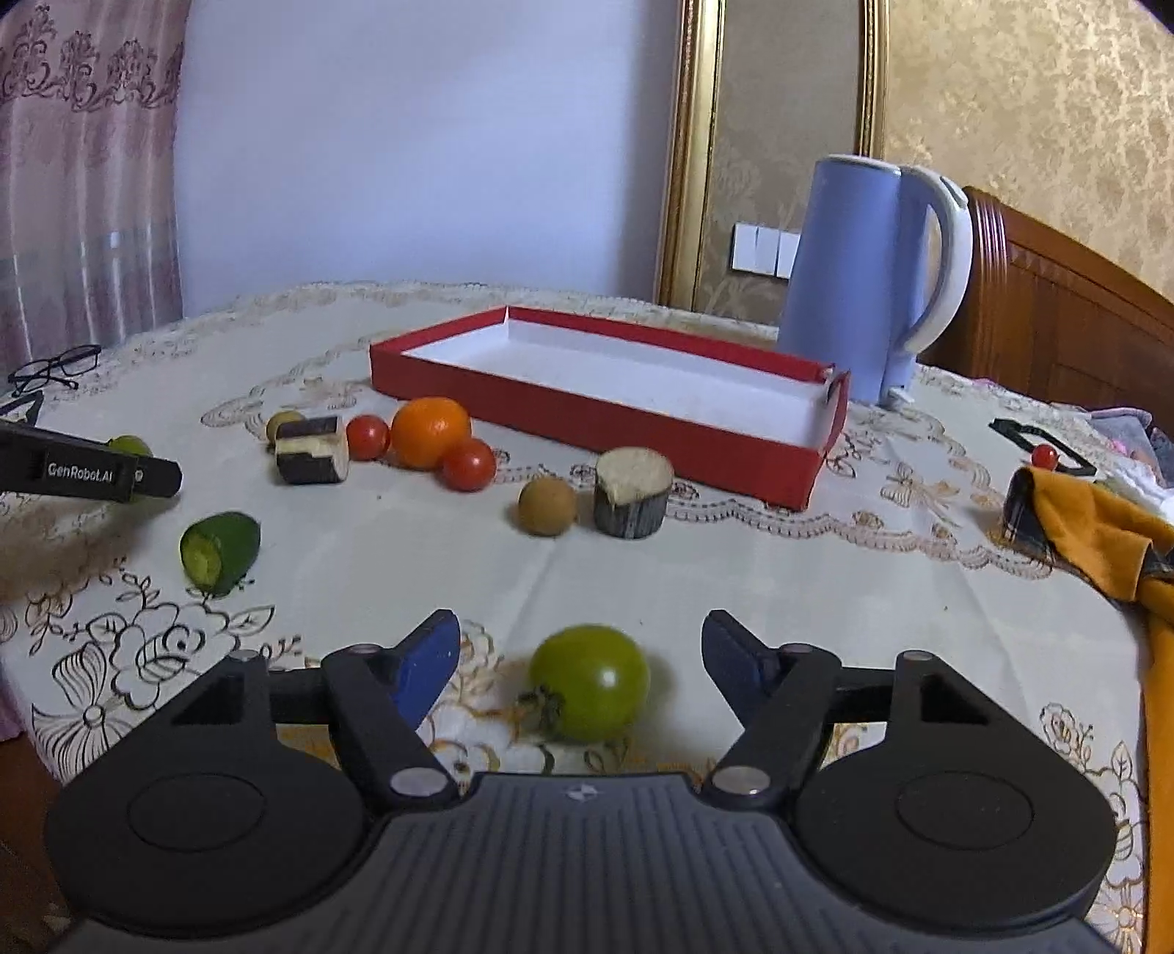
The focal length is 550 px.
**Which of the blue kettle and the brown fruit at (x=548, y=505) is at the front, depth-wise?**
brown fruit

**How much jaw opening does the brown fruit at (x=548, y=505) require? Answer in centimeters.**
2.6

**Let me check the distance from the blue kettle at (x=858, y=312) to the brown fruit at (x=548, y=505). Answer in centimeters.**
36.9

